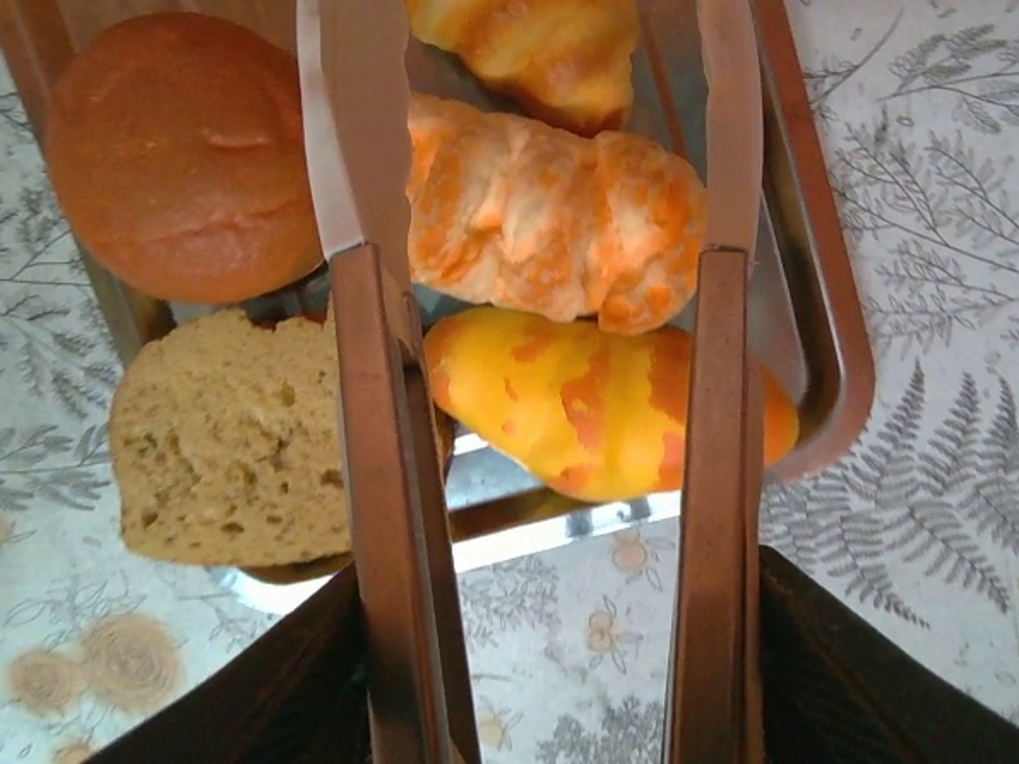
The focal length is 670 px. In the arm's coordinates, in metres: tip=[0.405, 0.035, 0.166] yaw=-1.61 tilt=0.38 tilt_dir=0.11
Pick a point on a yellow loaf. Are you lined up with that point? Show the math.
Yellow loaf: pixel (600, 405)
Where the gripper would land: (582, 430)
Error right in the picture ~ 0.005 m
Error up in the picture ~ 0.007 m
Picture right, in the arm's axes = (cos(yaw), sin(yaw)) = (cos(-1.61), sin(-1.61)) = (-0.039, -0.999)
Picture up, in the arm's axes = (-sin(yaw), cos(yaw)) = (0.999, -0.039)
Move = error right * picture right + error up * picture up = 0.005 * (-0.039, -0.999) + 0.007 * (0.999, -0.039) = (0.007, -0.005) m
New position = tip + move = (0.405, 0.035) + (0.007, -0.005) = (0.412, 0.030) m
Distance to move = sqrt(0.007**2 + (-0.005)**2) = 0.009 m
Lined up (within 0.02 m)? 0.009 < 0.02, so yes
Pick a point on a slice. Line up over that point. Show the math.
Slice: pixel (232, 439)
Where the gripper would land: (582, 430)
Error right in the picture ~ -0.120 m
Error up in the picture ~ -0.006 m
Picture right, in the arm's axes = (cos(yaw), sin(yaw)) = (cos(-1.61), sin(-1.61)) = (-0.039, -0.999)
Picture up, in the arm's axes = (-sin(yaw), cos(yaw)) = (0.999, -0.039)
Move = error right * picture right + error up * picture up = -0.120 * (-0.039, -0.999) + (-0.006) * (0.999, -0.039) = (-0.001, 0.120) m
New position = tip + move = (0.405, 0.035) + (-0.001, 0.120) = (0.404, 0.155) m
Distance to move = sqrt((-0.001)**2 + 0.120**2) = 0.120 m
Lined up before moving (within 0.02 m)? 0.120 >= 0.02, so no
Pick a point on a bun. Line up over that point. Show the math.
Bun: pixel (180, 148)
Where the gripper would land: (582, 430)
Error right in the picture ~ -0.115 m
Error up in the picture ~ 0.086 m
Picture right, in the arm's axes = (cos(yaw), sin(yaw)) = (cos(-1.61), sin(-1.61)) = (-0.039, -0.999)
Picture up, in the arm's axes = (-sin(yaw), cos(yaw)) = (0.999, -0.039)
Move = error right * picture right + error up * picture up = -0.115 * (-0.039, -0.999) + 0.086 * (0.999, -0.039) = (0.090, 0.112) m
New position = tip + move = (0.405, 0.035) + (0.090, 0.112) = (0.495, 0.147) m
Distance to move = sqrt(0.090**2 + 0.112**2) = 0.144 m
Lined up before moving (within 0.02 m)? 0.144 >= 0.02, so no
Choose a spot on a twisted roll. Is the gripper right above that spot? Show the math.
Twisted roll: pixel (552, 216)
Where the gripper would land: (582, 430)
Error right in the picture ~ -0.009 m
Error up in the picture ~ 0.064 m
Picture right, in the arm's axes = (cos(yaw), sin(yaw)) = (cos(-1.61), sin(-1.61)) = (-0.039, -0.999)
Picture up, in the arm's axes = (-sin(yaw), cos(yaw)) = (0.999, -0.039)
Move = error right * picture right + error up * picture up = -0.009 * (-0.039, -0.999) + 0.064 * (0.999, -0.039) = (0.064, 0.006) m
New position = tip + move = (0.405, 0.035) + (0.064, 0.006) = (0.469, 0.041) m
Distance to move = sqrt(0.064**2 + 0.006**2) = 0.064 m
Lined up (within 0.02 m)? 0.064 >= 0.02, so no
